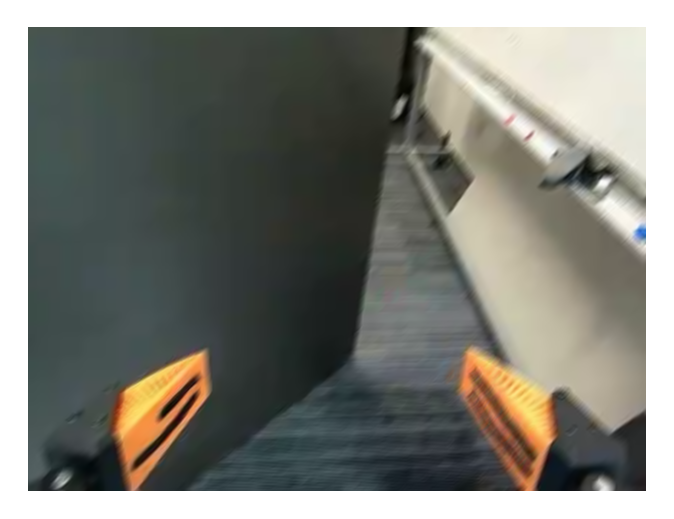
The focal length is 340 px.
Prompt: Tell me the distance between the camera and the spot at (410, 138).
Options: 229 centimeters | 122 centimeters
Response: 229 centimeters

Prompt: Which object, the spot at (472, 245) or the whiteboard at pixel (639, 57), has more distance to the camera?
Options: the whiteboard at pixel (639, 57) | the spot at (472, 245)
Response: the spot at (472, 245)

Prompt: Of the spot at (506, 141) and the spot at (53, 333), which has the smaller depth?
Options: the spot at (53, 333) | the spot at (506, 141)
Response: the spot at (53, 333)

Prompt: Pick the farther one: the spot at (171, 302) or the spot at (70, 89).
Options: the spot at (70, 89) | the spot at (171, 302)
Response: the spot at (171, 302)

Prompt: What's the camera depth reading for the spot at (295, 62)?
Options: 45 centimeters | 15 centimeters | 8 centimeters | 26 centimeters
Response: 45 centimeters

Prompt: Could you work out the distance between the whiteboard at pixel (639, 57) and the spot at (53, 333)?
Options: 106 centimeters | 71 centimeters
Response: 106 centimeters

